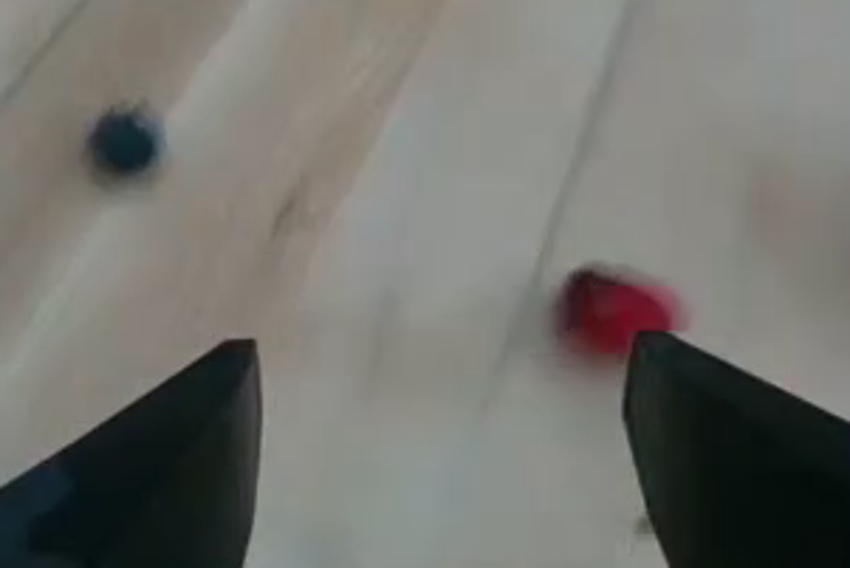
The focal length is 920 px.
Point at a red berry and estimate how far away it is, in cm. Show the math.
Position in the image: (617, 306)
Edges: (604, 355), (630, 277)
Apparent size = √((630 - 604)² + (355 - 277)²) = 82 px
Real size ≈ 1.7 cm
Depth = focal length · real size / apparent size = 920 · 1.7 / 82 = 19.1 cm
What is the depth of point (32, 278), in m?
0.181
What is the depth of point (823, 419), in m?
0.080
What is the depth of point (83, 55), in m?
0.210
